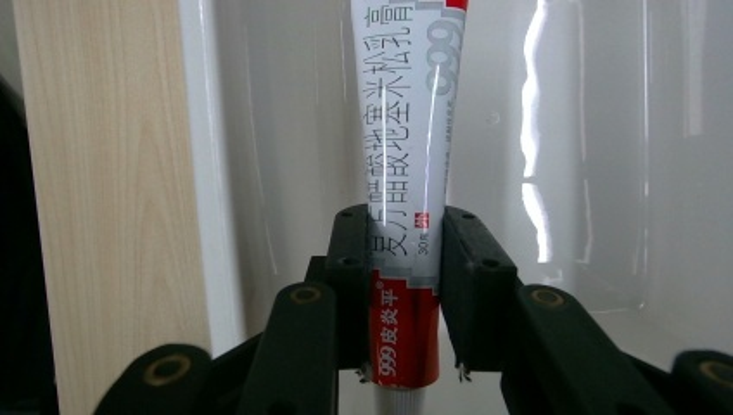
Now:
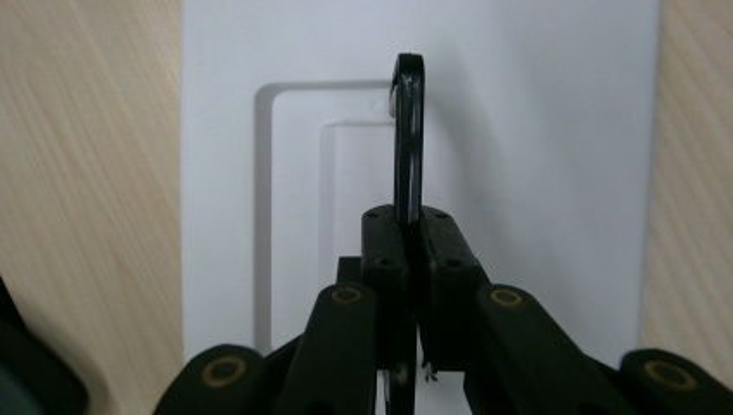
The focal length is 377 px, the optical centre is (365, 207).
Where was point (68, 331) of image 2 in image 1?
out of view
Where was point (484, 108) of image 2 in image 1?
out of view
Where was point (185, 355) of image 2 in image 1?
out of view
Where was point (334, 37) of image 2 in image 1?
out of view
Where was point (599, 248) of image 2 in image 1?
out of view
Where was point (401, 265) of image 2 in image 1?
on the gripper
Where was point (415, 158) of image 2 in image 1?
moved
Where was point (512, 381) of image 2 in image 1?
on the gripper
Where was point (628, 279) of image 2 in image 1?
out of view
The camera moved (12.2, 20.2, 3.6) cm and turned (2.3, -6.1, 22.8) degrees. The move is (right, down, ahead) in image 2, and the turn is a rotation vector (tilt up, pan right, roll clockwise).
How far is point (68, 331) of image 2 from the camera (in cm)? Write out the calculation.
In image 1: out of view, so can't triangulate
Depth: about 19.6 cm
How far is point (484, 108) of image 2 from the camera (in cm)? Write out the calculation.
In image 1: out of view, so can't triangulate
Depth: about 16.0 cm
